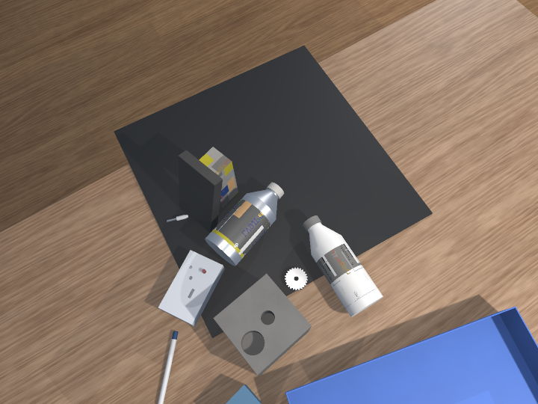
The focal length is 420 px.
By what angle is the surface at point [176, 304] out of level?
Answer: 0°.
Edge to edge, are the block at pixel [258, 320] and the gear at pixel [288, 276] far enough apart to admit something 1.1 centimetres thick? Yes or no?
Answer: Yes.
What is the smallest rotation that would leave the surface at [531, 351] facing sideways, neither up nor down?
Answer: 0°.
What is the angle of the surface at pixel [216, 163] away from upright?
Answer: 90°.
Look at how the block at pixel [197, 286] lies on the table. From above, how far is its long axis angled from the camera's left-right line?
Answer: 65°.
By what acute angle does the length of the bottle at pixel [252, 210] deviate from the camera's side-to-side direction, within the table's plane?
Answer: 50°.
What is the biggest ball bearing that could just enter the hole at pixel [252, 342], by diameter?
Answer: 3.3 centimetres.
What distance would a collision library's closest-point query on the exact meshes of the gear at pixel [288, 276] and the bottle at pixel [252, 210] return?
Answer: 7.1 centimetres.
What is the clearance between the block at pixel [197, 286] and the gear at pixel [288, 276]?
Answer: 10.3 centimetres.
